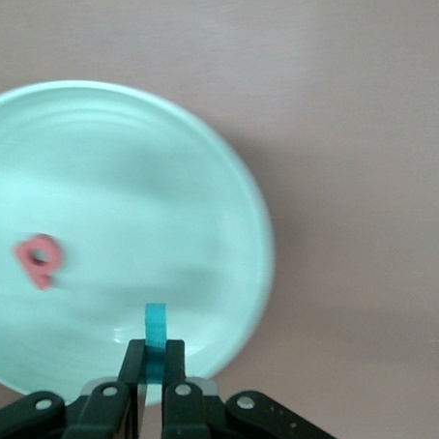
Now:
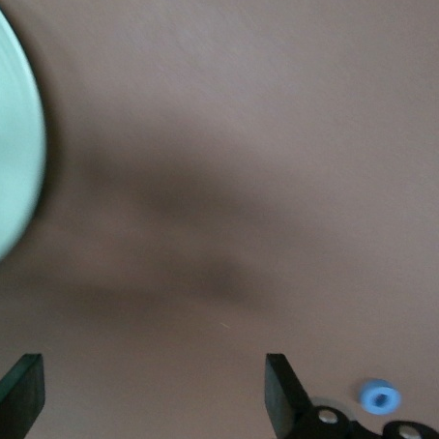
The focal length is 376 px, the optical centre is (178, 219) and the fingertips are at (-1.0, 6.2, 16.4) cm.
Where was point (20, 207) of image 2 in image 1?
[257, 290]
